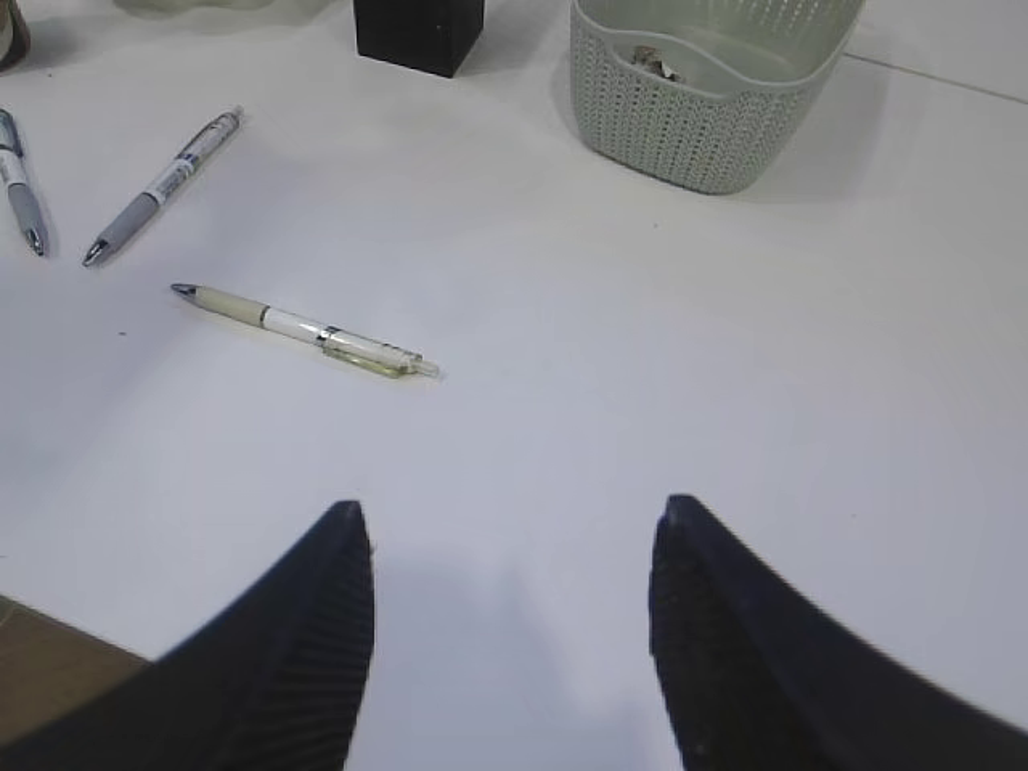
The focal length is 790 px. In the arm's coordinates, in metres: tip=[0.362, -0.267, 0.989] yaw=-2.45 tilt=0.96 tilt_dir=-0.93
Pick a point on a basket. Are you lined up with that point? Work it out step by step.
Basket: pixel (691, 89)
Spot straight below the gripper: (461, 704)
Gap right in the picture ≈ 0.119 m
Gap up in the picture ≈ 0.302 m
Picture right, in the arm's axes = (cos(yaw), sin(yaw)) = (cos(-2.45), sin(-2.45)) = (-0.770, -0.638)
Picture up, in the arm's axes = (-sin(yaw), cos(yaw)) = (0.638, -0.770)
Move = gap right × picture right + gap up × picture up = 0.119 × (-0.770, -0.638) + 0.302 × (0.638, -0.770) = (0.101, -0.308) m
Target = tip + move = (0.362, -0.267) + (0.101, -0.308) = (0.463, -0.575) m
Distance to move = √(0.101² + (-0.308)²) = 0.324 m
Lined up (within 0.02 m)? 0.324 ≥ 0.02, so no
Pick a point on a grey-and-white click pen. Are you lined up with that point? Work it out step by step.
Grey-and-white click pen: pixel (387, 360)
Spot straight below the gripper: (461, 704)
Gap right in the picture ≈ -0.039 m
Gap up in the picture ≈ 0.160 m
Picture right, in the arm's axes = (cos(yaw), sin(yaw)) = (cos(-2.45), sin(-2.45)) = (-0.770, -0.638)
Picture up, in the arm's axes = (-sin(yaw), cos(yaw)) = (0.638, -0.770)
Move = gap right × picture right + gap up × picture up = -0.039 × (-0.770, -0.638) + 0.160 × (0.638, -0.770) = (0.132, -0.098) m
Target = tip + move = (0.362, -0.267) + (0.132, -0.098) = (0.494, -0.365) m
Distance to move = √(0.132² + (-0.098)²) = 0.164 m
Lined up (within 0.02 m)? 0.164 ≥ 0.02, so no
